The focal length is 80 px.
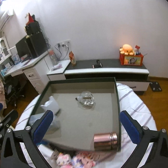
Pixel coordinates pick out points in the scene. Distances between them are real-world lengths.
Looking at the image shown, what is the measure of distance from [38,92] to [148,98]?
185.7cm

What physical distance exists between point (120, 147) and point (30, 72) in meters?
1.23

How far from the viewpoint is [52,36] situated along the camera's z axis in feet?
3.53

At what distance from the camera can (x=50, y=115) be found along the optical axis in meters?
0.10

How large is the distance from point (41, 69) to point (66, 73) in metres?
0.39

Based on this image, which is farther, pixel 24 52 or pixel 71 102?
pixel 24 52

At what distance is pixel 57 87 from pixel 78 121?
18.4cm

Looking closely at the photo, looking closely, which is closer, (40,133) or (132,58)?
(40,133)

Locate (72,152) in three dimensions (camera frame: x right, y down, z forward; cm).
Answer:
(-3.3, 18.0, 15.0)

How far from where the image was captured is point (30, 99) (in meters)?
1.45

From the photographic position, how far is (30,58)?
1106mm

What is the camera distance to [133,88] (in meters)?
0.97

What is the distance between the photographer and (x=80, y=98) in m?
0.27

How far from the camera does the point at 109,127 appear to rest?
7.62 inches

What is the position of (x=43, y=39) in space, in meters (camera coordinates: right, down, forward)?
(-0.662, -0.723, 1.025)

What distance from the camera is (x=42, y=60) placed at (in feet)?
3.37

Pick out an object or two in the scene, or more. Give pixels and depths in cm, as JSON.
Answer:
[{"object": "shiny pink metal tin", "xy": [105, 141], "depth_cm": 13.6}]

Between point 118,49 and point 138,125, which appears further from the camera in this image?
point 118,49
